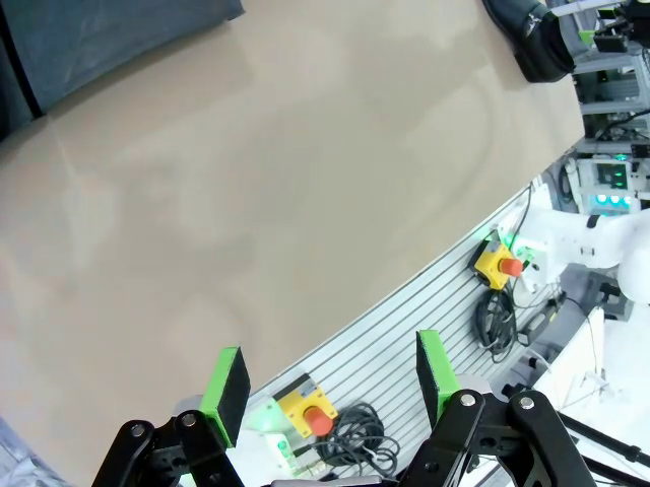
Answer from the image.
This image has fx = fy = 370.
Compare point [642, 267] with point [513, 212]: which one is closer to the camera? point [642, 267]
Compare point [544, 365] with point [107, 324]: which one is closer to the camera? point [107, 324]
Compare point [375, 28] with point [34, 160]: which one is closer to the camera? point [34, 160]
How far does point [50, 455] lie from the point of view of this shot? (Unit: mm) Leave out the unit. 317
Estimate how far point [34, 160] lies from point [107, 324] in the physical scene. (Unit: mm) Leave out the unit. 192
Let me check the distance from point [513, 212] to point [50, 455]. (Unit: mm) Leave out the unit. 972
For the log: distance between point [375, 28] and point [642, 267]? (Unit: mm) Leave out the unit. 615
